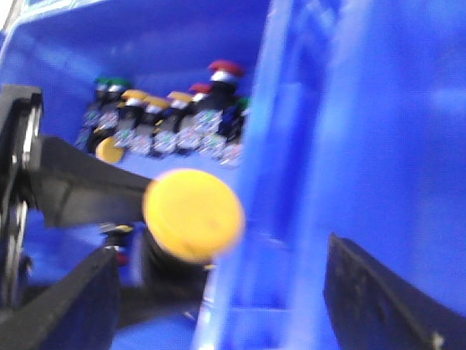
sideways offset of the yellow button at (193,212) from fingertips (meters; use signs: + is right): -0.011
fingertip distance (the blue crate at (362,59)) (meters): 0.166
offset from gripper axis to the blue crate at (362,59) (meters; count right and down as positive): (0.079, -0.043)
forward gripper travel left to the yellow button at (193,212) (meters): 0.044
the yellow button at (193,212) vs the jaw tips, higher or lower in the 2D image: higher
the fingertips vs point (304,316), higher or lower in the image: higher
